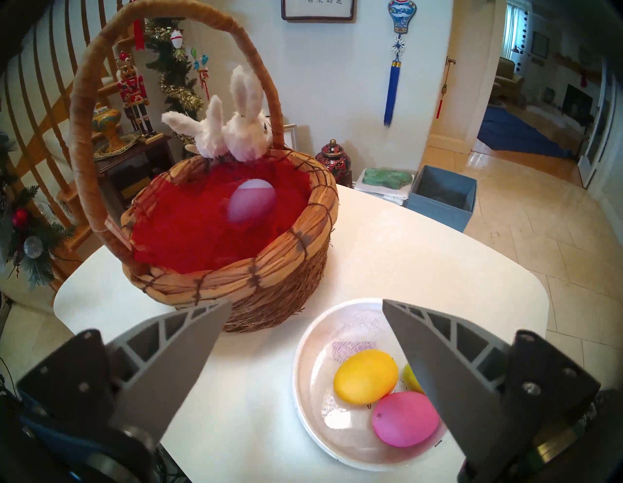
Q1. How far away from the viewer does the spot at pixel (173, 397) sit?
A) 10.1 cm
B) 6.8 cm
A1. B) 6.8 cm

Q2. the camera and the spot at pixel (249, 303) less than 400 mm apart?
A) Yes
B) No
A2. A) Yes

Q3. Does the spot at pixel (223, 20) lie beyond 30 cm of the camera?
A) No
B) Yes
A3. A) No

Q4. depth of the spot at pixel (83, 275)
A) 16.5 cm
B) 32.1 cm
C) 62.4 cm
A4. B) 32.1 cm

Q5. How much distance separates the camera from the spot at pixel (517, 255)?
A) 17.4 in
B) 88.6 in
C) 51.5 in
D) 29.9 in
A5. C) 51.5 in

